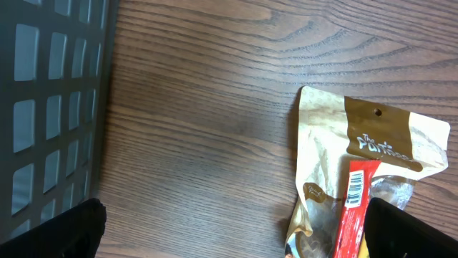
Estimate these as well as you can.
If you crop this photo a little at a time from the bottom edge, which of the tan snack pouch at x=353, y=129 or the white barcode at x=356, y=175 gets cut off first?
the white barcode
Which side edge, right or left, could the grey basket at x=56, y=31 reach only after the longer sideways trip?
right
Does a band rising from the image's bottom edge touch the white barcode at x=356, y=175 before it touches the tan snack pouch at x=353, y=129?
yes
